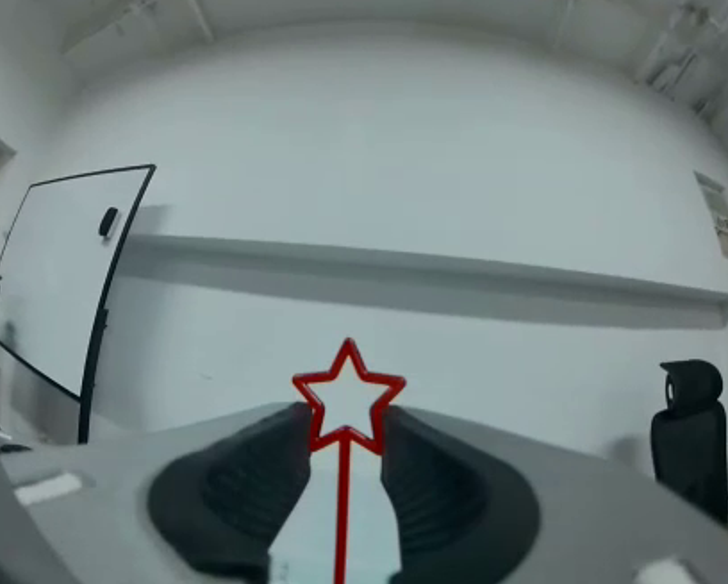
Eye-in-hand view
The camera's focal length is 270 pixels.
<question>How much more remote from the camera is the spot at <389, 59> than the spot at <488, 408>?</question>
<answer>9.9 in.</answer>
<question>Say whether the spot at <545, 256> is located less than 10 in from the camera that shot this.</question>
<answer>No.</answer>
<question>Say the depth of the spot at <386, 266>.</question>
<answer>40.1 in.</answer>
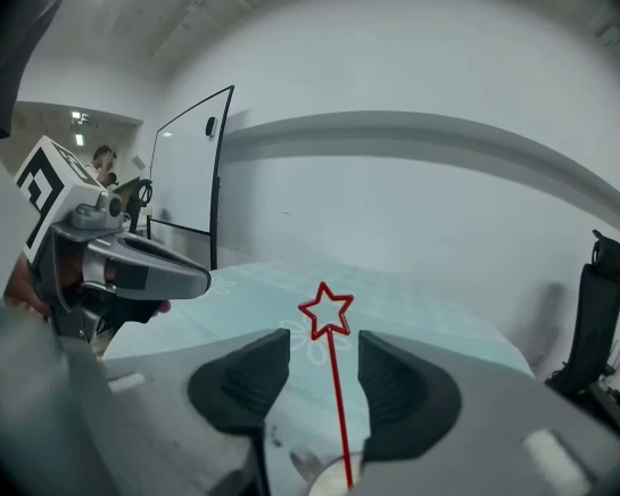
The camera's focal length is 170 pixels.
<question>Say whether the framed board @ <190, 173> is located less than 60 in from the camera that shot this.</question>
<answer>Yes.</answer>
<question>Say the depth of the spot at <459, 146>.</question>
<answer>23.3 in.</answer>
